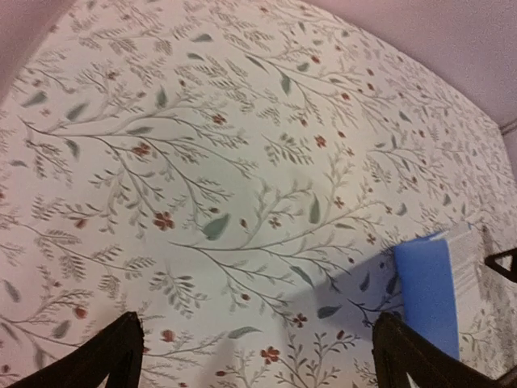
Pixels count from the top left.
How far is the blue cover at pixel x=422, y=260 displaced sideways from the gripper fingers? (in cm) right by 17.7 cm
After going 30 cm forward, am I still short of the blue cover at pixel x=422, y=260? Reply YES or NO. NO
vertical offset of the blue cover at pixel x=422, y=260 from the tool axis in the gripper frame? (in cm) down by 8.7 cm
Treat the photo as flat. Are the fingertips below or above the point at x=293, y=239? below
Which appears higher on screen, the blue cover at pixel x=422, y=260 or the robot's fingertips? the blue cover at pixel x=422, y=260
